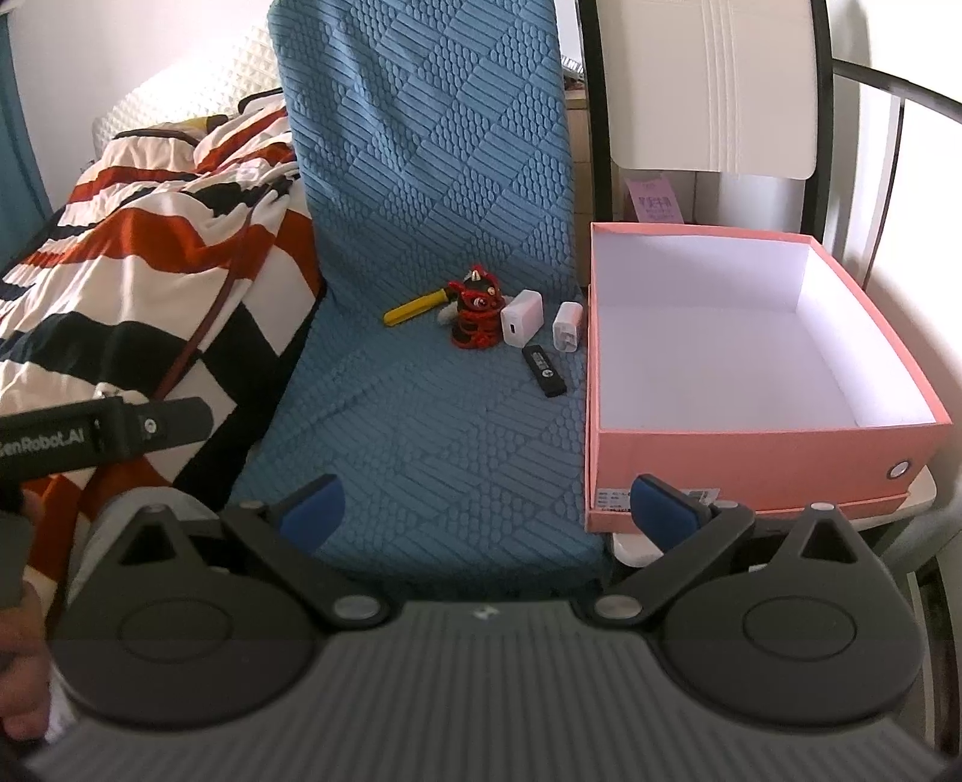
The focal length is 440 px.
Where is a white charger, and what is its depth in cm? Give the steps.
Location: (522, 316)
Endpoints: (503, 338), (541, 297)
Span in pixels = √((541 − 503)² + (338 − 297)²) = 56 px
Physical span ≈ 6.8 cm
Depth = focal length × physical span / span in pixels = 440 × 6.8 / 56 = 53.4 cm
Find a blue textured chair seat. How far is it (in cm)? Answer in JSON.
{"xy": [425, 112], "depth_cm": 48.4}
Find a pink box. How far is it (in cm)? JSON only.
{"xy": [746, 373], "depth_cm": 44.4}
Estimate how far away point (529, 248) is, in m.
0.571
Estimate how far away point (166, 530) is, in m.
0.063
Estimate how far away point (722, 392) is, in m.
0.431
